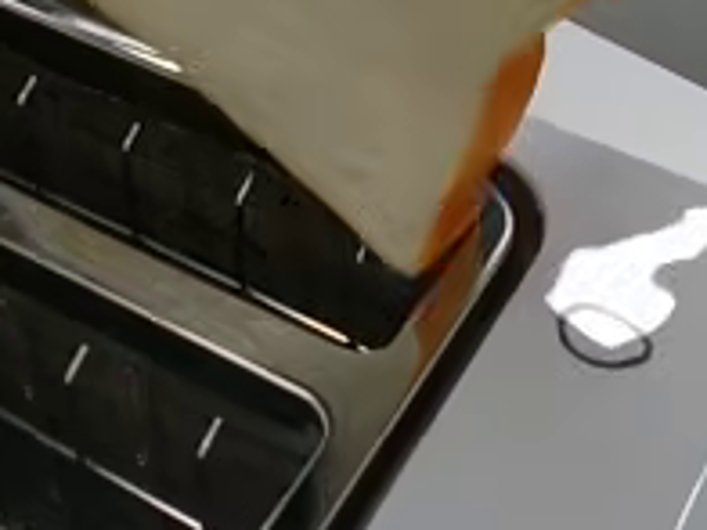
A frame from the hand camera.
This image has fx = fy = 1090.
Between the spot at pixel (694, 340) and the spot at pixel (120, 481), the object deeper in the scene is the spot at pixel (120, 481).
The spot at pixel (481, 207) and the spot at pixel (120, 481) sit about 8.0 cm from each other.
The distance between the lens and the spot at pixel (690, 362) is 16.1 cm.
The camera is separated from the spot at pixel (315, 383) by 15.5 cm.
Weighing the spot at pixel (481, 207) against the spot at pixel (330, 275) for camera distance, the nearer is the spot at pixel (481, 207).
